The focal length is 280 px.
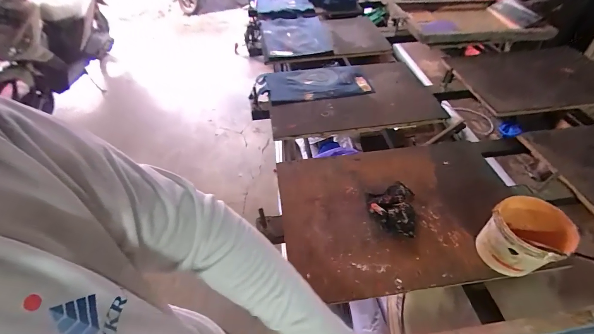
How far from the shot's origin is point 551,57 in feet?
3.865

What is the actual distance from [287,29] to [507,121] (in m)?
2.076

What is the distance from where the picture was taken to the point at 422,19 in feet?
5.830

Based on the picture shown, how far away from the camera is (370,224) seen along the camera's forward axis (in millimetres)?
665

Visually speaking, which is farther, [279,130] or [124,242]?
[279,130]

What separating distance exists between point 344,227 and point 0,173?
0.596 m

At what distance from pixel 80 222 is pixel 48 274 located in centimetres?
4.2

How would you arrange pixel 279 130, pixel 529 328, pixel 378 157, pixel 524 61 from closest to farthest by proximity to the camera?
pixel 529 328, pixel 378 157, pixel 279 130, pixel 524 61

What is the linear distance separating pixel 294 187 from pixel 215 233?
0.413m

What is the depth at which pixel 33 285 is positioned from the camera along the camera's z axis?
0.162 meters

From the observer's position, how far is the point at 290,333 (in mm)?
355

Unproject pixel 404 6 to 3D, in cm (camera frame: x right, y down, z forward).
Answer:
(68.3, -101.4, 174.7)

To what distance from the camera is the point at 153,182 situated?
28.7 centimetres

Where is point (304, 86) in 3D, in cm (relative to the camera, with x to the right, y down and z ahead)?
(3.1, -32.7, 112.3)

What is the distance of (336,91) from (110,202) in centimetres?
96.6

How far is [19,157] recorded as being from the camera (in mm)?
170

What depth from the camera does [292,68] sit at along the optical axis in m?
1.302

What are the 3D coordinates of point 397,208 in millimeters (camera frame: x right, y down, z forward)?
(244, 101, 669)

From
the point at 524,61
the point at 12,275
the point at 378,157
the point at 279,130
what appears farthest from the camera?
the point at 524,61

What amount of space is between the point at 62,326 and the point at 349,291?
0.495m

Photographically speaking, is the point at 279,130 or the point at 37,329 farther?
the point at 279,130

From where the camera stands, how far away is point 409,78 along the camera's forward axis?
1.130m
